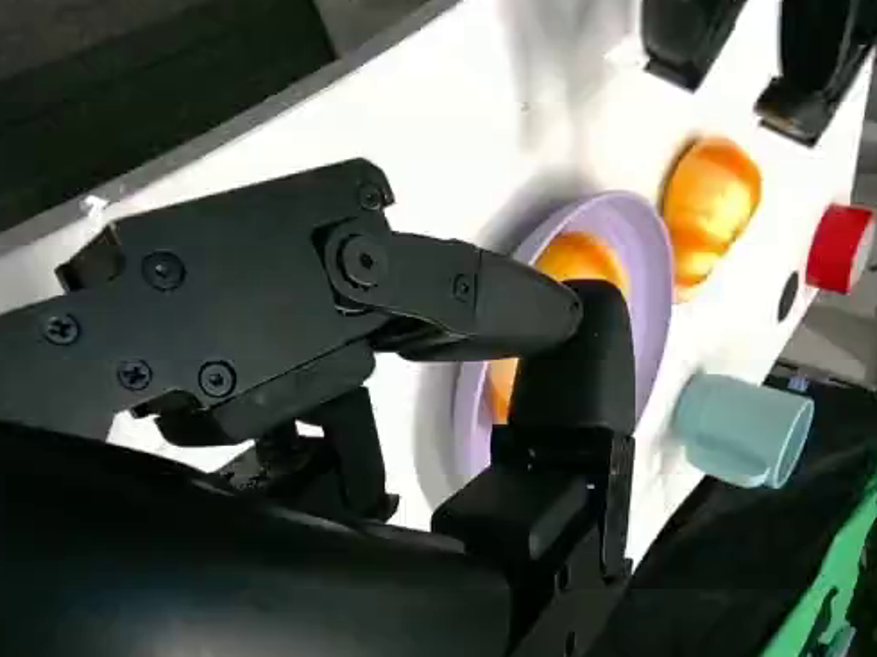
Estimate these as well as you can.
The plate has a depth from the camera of 384mm.
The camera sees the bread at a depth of 319mm.
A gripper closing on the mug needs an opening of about 112mm.
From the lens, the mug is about 552mm away.
